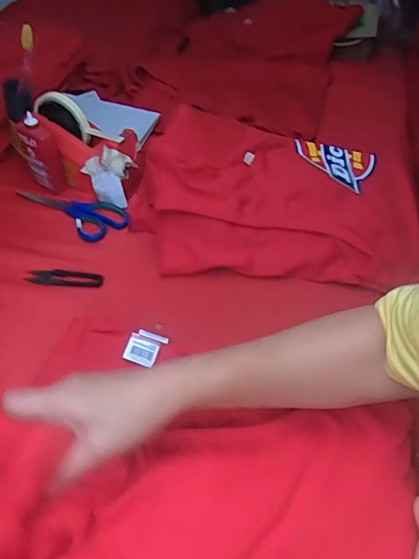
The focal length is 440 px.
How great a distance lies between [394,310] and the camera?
347mm

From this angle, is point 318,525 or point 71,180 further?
point 71,180

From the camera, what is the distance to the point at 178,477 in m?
0.357

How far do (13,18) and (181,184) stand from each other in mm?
870

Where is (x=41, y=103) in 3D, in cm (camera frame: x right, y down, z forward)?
(-24.3, -25.5, 64.2)

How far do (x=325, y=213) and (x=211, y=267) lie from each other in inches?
6.50

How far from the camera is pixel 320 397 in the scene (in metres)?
0.365

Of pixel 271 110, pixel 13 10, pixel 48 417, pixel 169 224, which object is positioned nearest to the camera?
pixel 48 417

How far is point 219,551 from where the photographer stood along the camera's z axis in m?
0.336

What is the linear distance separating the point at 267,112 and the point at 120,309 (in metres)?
0.625

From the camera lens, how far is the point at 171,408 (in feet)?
1.072

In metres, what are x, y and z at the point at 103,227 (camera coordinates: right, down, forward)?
(-0.150, -0.074, 0.631)

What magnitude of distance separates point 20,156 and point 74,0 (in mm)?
750

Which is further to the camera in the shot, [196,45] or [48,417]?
[196,45]

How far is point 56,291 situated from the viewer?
56.5cm

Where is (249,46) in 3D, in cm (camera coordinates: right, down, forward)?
(9.1, -53.1, 101.3)

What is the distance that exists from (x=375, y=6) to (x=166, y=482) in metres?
1.030

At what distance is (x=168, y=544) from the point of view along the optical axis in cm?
33.6

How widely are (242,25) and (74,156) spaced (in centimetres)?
58.6

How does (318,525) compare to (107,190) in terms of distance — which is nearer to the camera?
(318,525)

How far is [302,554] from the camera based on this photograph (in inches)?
13.22

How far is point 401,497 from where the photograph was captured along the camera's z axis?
0.358 meters

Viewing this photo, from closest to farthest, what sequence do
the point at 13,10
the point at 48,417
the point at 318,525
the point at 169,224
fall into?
the point at 48,417 → the point at 318,525 → the point at 169,224 → the point at 13,10
